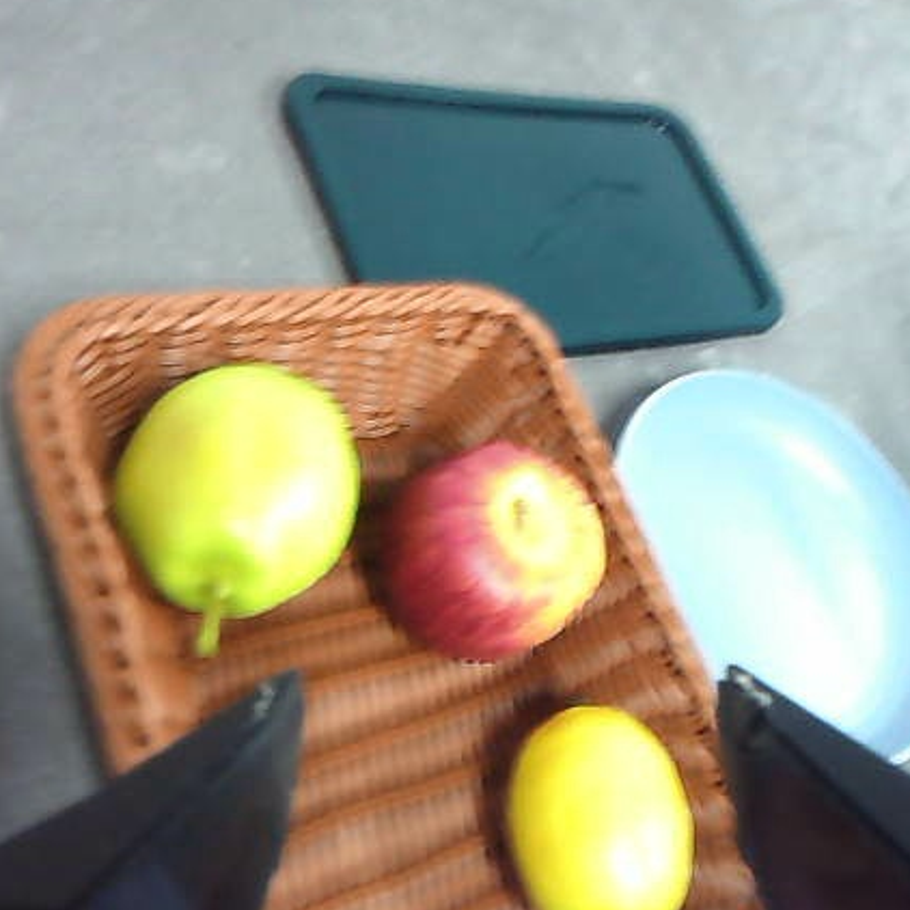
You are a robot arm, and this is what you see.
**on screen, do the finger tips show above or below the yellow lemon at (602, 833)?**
above

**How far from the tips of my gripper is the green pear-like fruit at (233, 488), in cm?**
16.8

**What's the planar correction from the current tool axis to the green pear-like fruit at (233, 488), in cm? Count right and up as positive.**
(-7.9, -2.1)

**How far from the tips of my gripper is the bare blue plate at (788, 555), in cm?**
38.3

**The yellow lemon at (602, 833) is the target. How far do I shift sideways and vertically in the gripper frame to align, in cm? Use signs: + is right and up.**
(2.7, -12.7)

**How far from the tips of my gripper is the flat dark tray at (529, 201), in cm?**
42.7

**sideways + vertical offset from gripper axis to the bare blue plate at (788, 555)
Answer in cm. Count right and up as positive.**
(13.8, -12.4)

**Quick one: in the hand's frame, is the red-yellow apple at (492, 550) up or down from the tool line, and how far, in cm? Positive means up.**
-5.1

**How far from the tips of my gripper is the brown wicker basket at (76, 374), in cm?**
21.9

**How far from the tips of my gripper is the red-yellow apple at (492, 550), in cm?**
17.9

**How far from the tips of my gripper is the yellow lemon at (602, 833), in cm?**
18.4

